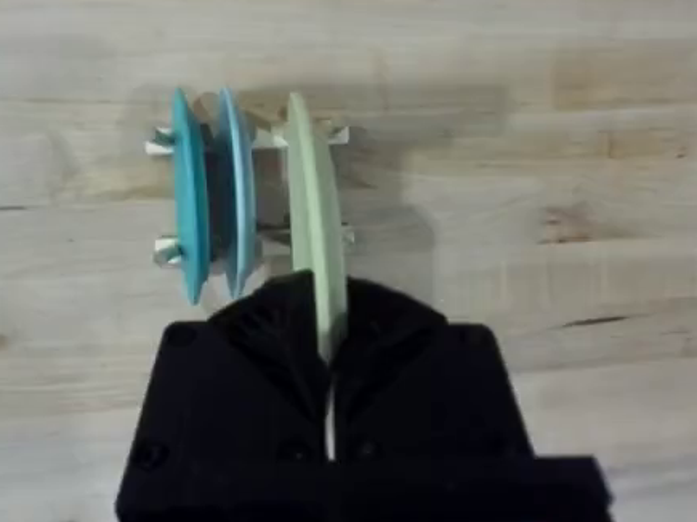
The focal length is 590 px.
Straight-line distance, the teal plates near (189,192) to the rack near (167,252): 10 cm.
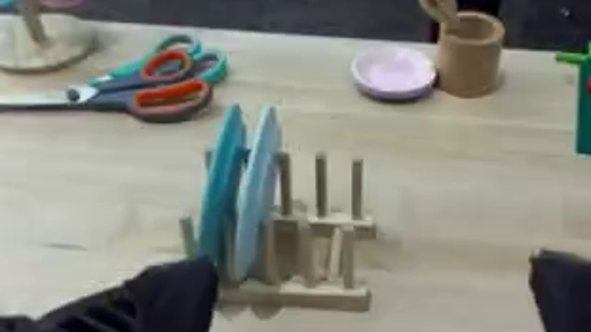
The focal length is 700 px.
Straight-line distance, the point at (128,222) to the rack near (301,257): 14 cm.
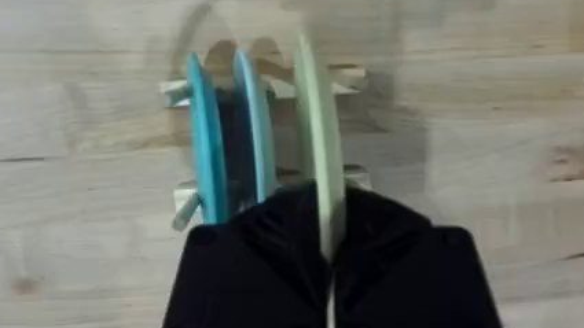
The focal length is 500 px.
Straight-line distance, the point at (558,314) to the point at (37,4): 42 cm.
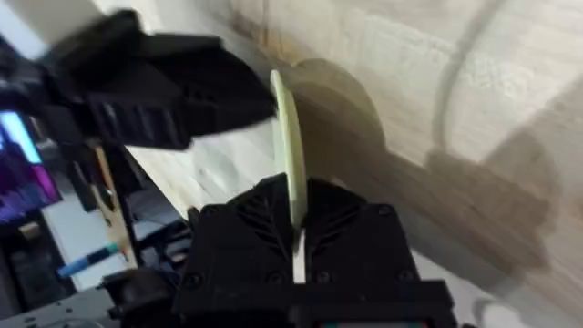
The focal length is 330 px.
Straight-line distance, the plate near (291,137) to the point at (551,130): 11 cm.
